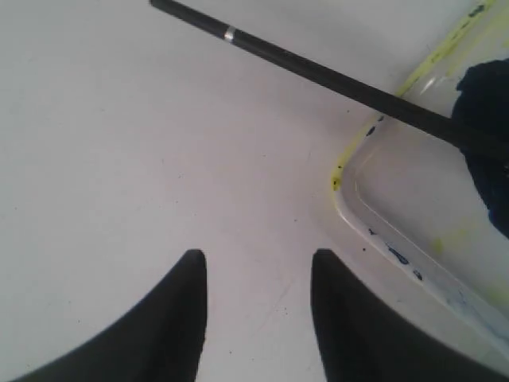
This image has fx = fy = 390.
<question>Relative to my gripper, is the brush handle at 469,139 on the left or the right?</question>
<answer>right</answer>
<question>fingertips to the brush handle at 469,139, forward component along the gripper's axis only? (in m)</question>
<answer>0.138</answer>
<question>vertical gripper-frame offset to the brush handle at 469,139? (in m) Count down as positive.</question>
<answer>-0.005</answer>
